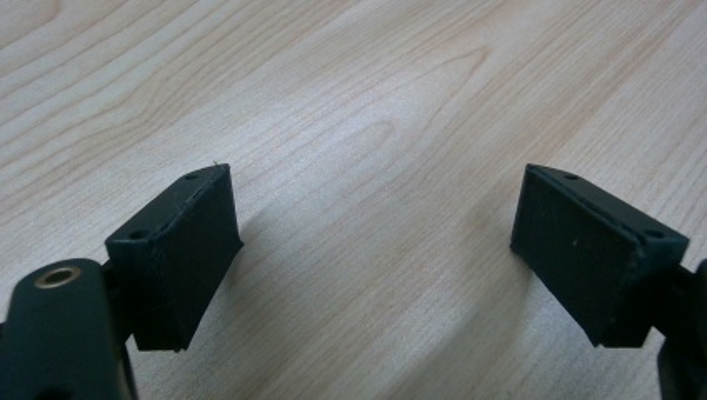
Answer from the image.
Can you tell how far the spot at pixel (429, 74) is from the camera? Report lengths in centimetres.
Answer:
about 12.7 centimetres
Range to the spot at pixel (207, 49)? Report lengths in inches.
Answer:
about 5.1 inches
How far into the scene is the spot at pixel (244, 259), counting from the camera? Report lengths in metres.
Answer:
about 0.100 metres
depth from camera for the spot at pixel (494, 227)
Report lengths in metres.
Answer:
about 0.105 metres
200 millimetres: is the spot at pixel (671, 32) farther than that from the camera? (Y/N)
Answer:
N
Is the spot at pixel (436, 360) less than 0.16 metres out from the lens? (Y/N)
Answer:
Y
